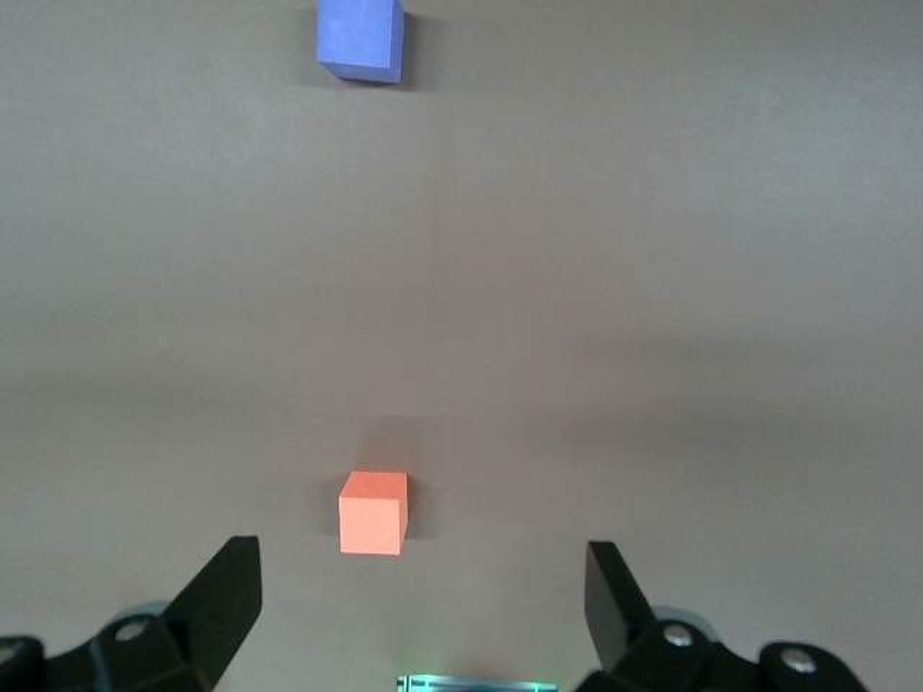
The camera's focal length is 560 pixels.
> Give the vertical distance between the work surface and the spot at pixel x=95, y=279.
0.0 centimeters.
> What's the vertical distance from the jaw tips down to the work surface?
40.6 centimeters.
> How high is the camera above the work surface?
54.8 centimeters.
